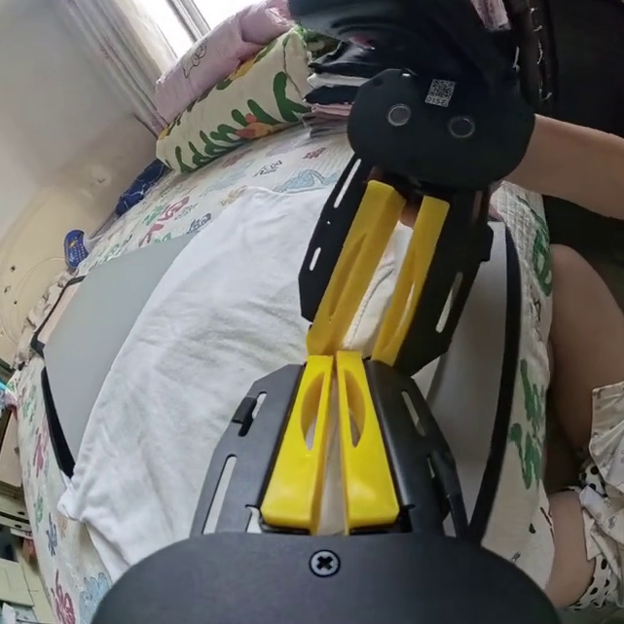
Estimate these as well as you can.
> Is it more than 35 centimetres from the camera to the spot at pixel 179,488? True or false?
False.
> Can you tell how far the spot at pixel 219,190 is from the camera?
71.2 centimetres.
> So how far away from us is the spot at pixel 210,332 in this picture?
26.0 centimetres.
